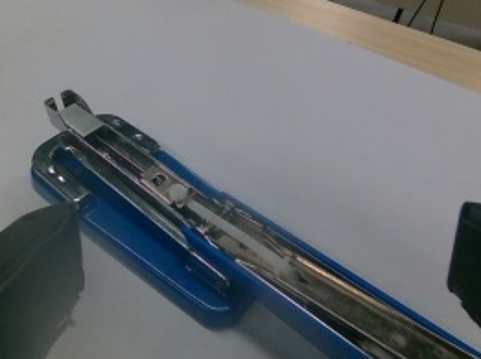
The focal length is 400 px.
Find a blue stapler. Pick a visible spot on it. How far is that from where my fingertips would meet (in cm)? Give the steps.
Where the fingertips would meet: pixel (259, 214), depth: about 11.2 cm
Blue stapler: pixel (216, 256), depth: about 15.0 cm
Ahead = object depth - fingertip depth = 15.0 - 11.2 = 3.8 cm
Right of the fingertips: about -1.3 cm
Down from the fingertips: about 1.8 cm
Straight-line distance = sqrt(ahead^2 + right^2 + down^2) = sqrt(3.8^2 + (-1.3)^2 + 1.8^2) = 4.4 cm
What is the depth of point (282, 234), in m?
0.150
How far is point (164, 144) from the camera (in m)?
0.228
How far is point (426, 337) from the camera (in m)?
0.119
